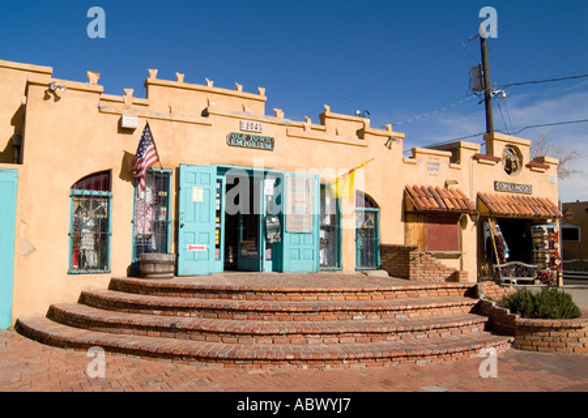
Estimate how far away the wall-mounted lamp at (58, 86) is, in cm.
853.9
